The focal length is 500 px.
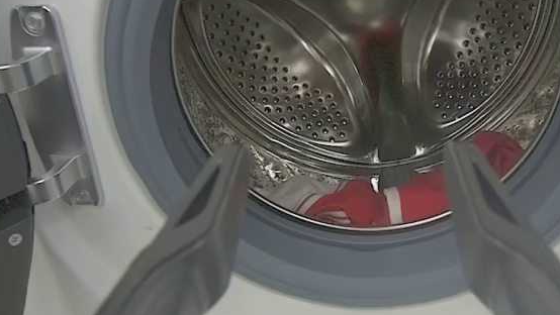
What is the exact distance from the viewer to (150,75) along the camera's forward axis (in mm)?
336

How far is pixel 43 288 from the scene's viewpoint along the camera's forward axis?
406 millimetres

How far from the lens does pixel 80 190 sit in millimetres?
378

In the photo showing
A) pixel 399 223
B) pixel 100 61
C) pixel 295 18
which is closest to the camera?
pixel 100 61

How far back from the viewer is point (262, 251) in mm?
389

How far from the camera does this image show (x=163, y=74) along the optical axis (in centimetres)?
35.7

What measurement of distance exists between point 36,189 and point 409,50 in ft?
1.68

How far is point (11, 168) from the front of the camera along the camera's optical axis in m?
0.32

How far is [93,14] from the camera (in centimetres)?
32.0

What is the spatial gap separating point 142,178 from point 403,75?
0.46 metres

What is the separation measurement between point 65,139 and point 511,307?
1.128 feet

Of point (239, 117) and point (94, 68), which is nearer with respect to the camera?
point (94, 68)

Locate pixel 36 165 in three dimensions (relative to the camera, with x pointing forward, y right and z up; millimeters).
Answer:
(360, -162, -5)

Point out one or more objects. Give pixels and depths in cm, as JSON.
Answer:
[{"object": "clothes", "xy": [370, 202], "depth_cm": 53.3}]

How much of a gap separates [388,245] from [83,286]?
0.24 meters

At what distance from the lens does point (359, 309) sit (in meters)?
0.40

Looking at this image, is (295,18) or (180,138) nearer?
(180,138)

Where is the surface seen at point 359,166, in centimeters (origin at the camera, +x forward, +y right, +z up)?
(77.4, 12.3, -1.5)
